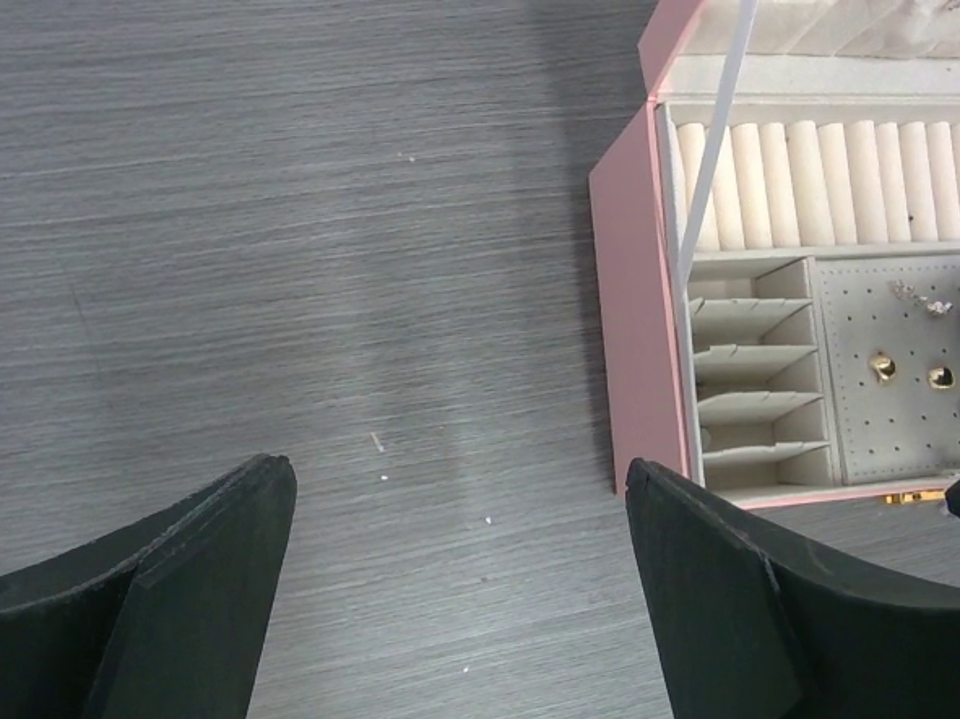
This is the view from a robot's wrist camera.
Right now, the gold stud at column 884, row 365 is 21.5cm from the gripper tips.
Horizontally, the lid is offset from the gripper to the right.
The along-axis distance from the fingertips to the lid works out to 20.2cm.
